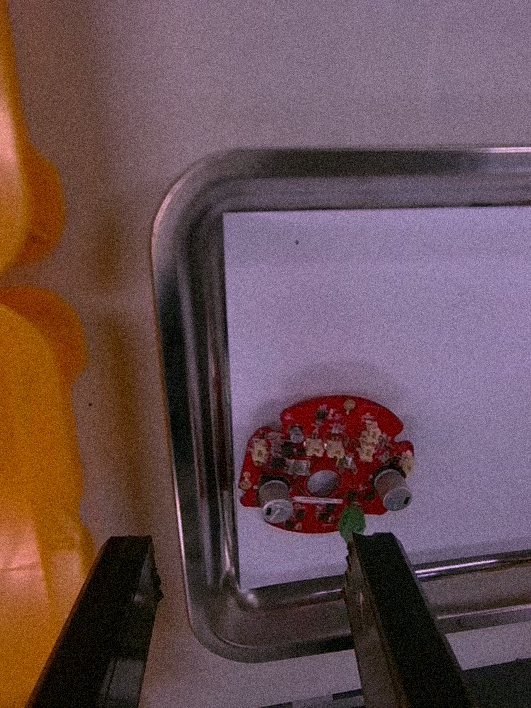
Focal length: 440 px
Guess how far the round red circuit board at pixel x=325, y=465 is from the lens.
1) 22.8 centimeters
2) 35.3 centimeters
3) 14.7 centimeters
1) 22.8 centimeters

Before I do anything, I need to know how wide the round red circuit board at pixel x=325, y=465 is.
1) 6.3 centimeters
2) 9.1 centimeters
2) 9.1 centimeters

